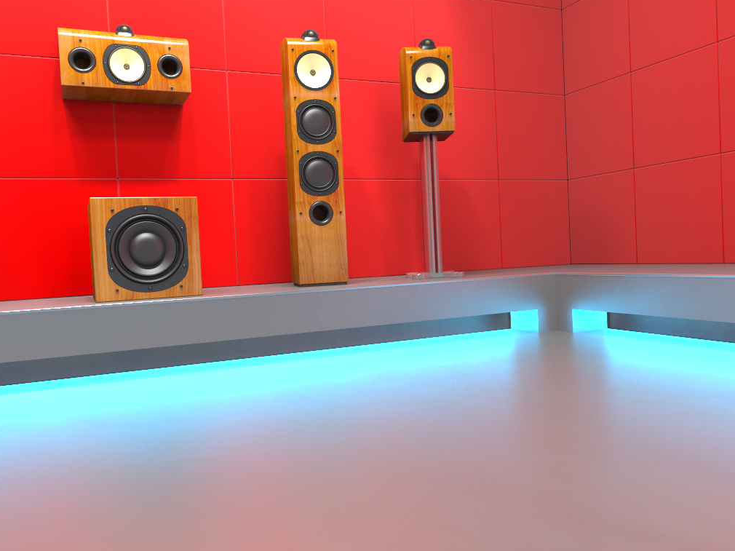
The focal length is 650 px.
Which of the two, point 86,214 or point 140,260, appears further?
point 86,214

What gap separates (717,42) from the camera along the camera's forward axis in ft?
9.55

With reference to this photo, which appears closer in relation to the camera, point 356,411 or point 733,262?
point 356,411

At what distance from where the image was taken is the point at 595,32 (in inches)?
140

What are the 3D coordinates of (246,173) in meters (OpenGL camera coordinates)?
(-0.57, 0.48, -3.04)

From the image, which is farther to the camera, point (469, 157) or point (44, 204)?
point (469, 157)

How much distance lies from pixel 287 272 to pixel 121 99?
3.46 feet

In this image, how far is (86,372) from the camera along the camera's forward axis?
7.28ft

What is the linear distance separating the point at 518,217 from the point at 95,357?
7.86 feet

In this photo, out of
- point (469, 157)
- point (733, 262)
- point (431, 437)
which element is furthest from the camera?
point (469, 157)

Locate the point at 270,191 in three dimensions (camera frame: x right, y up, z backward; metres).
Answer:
(-0.46, 0.40, -3.08)

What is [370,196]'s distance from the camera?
330 centimetres

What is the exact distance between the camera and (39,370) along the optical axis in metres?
2.16

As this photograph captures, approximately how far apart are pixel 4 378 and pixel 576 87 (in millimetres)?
3215

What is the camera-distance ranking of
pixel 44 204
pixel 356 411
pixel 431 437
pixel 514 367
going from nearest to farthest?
pixel 431 437 → pixel 356 411 → pixel 514 367 → pixel 44 204

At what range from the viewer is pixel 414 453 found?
3.96ft

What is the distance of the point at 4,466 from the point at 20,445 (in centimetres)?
16

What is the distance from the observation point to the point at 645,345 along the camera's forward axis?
7.56 feet

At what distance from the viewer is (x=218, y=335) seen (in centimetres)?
220

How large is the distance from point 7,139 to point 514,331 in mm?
2269

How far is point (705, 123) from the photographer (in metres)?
2.98

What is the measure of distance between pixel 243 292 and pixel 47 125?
1127 mm

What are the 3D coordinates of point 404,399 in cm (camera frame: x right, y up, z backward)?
(9, -32, -164)
